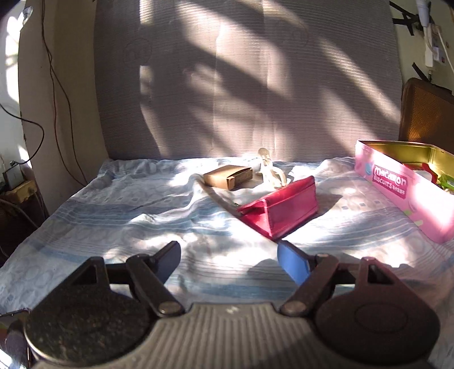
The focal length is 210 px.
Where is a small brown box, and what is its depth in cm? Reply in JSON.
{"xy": [226, 177], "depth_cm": 36.1}
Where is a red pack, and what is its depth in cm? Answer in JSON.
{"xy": [279, 212], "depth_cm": 24.2}
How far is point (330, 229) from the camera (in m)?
0.250
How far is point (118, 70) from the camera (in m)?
0.390
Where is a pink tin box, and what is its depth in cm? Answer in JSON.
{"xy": [413, 192], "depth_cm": 23.4}
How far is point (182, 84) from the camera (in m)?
0.415
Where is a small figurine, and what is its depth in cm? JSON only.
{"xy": [275, 177], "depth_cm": 38.6}
